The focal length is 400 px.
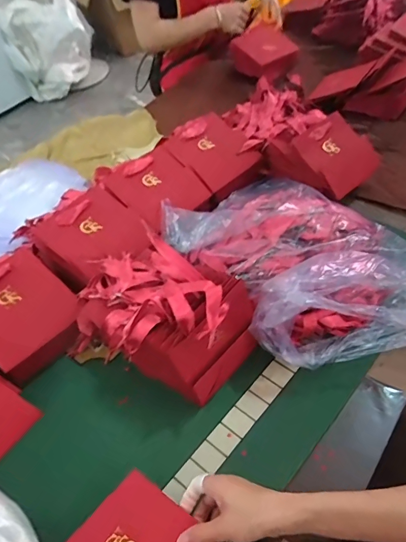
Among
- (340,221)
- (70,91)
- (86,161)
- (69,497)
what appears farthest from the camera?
(70,91)

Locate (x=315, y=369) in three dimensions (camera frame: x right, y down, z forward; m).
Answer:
(0.166, 0.145, 0.554)

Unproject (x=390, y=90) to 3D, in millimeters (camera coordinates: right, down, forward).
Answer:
(440, -413, 945)

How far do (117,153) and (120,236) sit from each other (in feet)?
1.229

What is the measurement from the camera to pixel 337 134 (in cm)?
76.4

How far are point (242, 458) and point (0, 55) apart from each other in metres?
2.246

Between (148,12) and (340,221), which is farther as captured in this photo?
(148,12)

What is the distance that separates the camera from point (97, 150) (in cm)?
102.2

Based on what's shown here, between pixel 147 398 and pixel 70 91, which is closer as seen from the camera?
pixel 147 398

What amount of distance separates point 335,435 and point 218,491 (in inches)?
7.76

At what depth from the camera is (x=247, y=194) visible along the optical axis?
0.752 metres

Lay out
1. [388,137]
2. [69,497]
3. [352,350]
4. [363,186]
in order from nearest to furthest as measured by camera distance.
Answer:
1. [69,497]
2. [352,350]
3. [363,186]
4. [388,137]

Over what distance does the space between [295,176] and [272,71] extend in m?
0.513

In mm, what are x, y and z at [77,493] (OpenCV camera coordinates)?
(-157, 283, 495)

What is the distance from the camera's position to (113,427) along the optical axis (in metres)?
0.559

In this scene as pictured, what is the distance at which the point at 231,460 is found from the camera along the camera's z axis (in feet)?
1.630

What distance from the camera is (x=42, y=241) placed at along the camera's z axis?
679 mm

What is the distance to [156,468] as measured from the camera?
509 mm

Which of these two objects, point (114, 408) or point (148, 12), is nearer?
point (114, 408)

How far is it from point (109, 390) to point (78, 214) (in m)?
0.294

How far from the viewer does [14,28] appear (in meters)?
2.126

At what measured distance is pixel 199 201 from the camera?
762 mm

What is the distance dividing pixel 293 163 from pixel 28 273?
0.494 metres
